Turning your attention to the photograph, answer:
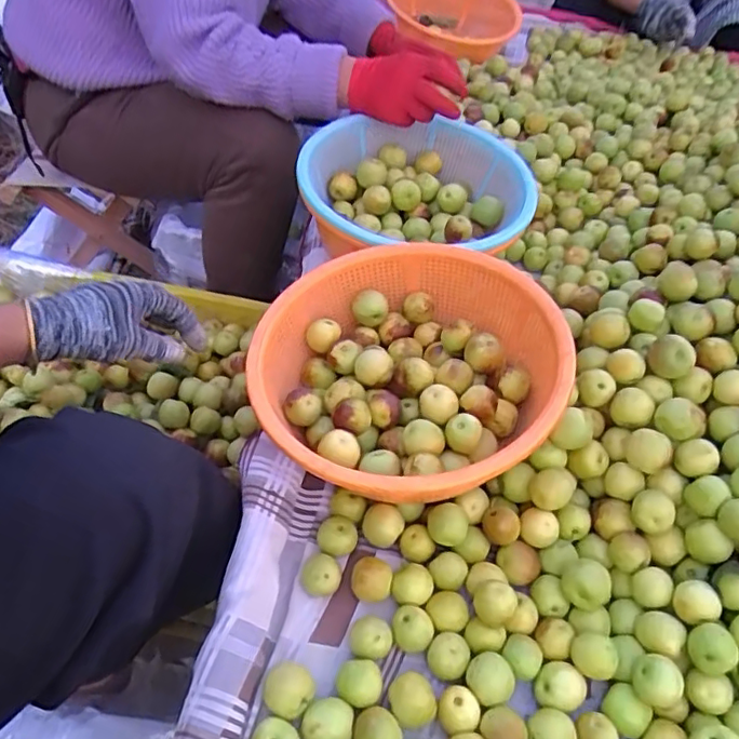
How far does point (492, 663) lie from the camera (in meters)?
0.447

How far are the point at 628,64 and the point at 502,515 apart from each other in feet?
3.635

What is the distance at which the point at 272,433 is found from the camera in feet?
1.594

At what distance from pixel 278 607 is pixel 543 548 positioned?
0.221 m

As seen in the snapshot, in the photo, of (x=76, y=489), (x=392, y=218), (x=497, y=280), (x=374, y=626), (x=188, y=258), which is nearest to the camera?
(x=76, y=489)

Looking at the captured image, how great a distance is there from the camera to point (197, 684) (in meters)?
0.427

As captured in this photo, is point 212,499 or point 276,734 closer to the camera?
point 276,734

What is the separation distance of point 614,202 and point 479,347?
43.2 cm

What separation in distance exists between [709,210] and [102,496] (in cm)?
74.0

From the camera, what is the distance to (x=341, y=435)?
50.2cm

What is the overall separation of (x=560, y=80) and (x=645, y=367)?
801mm

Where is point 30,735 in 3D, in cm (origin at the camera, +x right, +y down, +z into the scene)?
(-27.7, 29.9, 50.9)

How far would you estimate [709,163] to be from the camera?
0.843m

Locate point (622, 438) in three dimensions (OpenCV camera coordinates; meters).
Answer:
(0.218, 0.059, 0.535)

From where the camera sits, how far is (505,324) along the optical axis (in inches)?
24.90

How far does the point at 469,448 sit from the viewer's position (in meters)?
0.514

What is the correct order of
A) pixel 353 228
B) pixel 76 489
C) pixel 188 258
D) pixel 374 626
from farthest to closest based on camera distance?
pixel 188 258
pixel 353 228
pixel 374 626
pixel 76 489

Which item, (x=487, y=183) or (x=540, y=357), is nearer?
(x=540, y=357)

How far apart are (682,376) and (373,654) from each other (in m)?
0.348

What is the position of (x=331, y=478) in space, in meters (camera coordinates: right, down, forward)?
(-0.029, 0.081, 0.464)

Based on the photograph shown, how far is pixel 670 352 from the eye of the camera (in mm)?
540

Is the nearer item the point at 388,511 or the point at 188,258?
the point at 388,511

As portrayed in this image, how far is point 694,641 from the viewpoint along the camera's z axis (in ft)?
1.457
